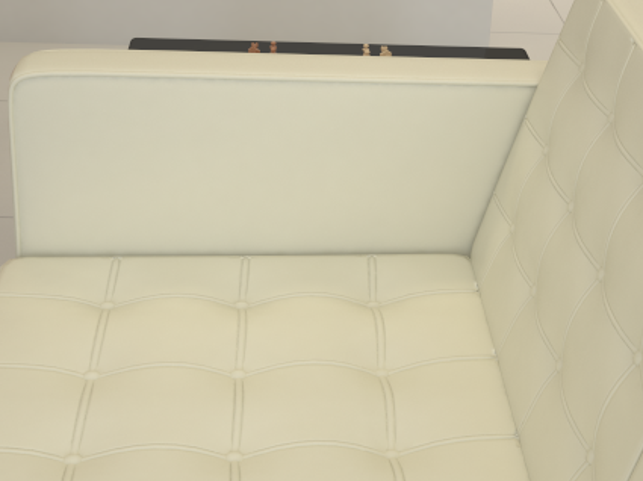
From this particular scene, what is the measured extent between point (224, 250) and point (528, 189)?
505mm

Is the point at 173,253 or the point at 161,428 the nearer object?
the point at 161,428

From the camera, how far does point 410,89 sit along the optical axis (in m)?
2.02

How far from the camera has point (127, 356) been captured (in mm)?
1890

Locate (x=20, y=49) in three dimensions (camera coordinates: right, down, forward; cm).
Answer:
(-92, -59, 415)

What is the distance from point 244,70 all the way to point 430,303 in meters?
0.45

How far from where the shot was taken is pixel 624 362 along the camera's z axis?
4.84 ft

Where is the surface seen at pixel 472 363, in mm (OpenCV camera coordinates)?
(210, 169, 1867)

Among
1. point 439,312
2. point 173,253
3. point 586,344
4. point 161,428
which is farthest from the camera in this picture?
point 173,253

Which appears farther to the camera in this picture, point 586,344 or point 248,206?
point 248,206

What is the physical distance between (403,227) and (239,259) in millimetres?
261

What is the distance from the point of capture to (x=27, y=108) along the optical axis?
201 cm

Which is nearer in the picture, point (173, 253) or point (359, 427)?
point (359, 427)

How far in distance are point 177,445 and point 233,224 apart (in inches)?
19.3

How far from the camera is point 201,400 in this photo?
70.5 inches

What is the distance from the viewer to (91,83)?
200 cm

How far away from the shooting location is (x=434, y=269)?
82.4 inches

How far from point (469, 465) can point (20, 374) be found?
61 cm

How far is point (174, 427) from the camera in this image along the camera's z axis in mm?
1741

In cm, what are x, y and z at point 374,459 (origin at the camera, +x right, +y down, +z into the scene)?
(7, 27, 170)

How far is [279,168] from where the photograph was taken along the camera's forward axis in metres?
2.07

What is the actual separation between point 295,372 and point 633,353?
0.54 meters

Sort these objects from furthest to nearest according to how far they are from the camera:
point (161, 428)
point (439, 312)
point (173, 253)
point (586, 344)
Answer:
point (173, 253), point (439, 312), point (161, 428), point (586, 344)
